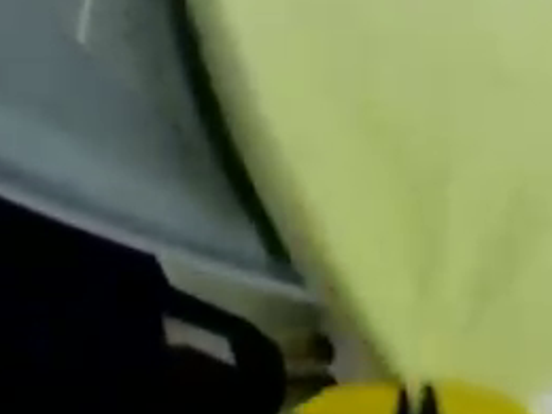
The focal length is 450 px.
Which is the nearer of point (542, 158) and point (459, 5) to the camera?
point (542, 158)

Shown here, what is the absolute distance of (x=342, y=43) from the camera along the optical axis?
0.18 metres

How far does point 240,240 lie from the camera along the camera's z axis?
167 millimetres

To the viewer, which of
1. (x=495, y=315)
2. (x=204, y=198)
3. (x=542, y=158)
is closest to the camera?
(x=495, y=315)

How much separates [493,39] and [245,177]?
12.9 cm

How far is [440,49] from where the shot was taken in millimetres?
172

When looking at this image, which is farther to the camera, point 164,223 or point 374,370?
point 164,223

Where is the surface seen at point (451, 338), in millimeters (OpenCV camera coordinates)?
(47, 38, 114)

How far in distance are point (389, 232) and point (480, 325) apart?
0.132ft

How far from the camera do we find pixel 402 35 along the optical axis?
18.1 cm

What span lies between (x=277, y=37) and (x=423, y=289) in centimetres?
12.4

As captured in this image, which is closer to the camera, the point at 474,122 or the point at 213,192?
the point at 474,122

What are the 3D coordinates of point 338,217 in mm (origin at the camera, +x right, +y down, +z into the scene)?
(20, 3, 139)

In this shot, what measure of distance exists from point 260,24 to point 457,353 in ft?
0.52

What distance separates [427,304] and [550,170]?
6.8cm

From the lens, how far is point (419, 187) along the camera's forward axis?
5.55 inches

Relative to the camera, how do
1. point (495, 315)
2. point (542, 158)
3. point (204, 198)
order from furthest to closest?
point (204, 198)
point (542, 158)
point (495, 315)

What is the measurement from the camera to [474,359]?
0.11 meters

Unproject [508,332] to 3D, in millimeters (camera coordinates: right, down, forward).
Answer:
(64, 38, 112)

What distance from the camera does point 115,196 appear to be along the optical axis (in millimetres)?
135

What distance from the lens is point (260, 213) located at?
0.19 meters

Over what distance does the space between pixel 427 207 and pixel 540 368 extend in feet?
0.20

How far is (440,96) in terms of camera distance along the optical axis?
0.16m
